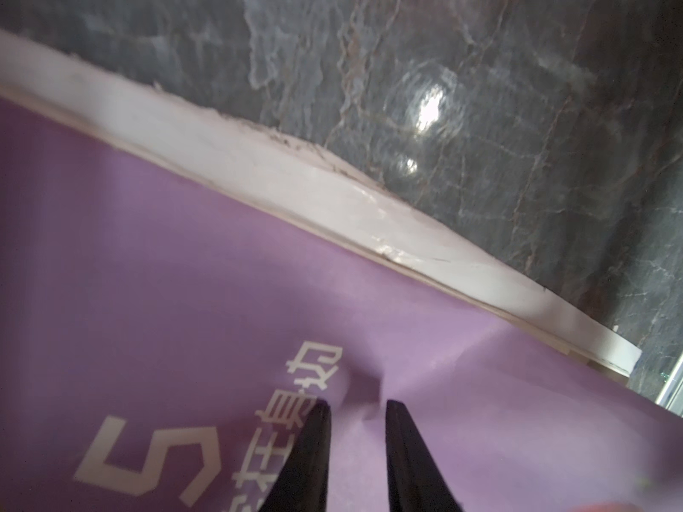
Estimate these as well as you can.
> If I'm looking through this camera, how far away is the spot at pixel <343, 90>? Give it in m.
The depth is 0.071 m.
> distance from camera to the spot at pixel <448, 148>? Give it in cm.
Estimated at 8.3 cm.
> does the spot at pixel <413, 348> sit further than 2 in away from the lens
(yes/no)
Yes.
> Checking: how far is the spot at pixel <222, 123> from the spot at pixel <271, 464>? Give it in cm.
Around 9.2 cm, point to point.
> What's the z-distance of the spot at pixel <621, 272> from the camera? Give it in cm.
Around 12.2 cm.
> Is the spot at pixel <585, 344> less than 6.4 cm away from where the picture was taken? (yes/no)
No.
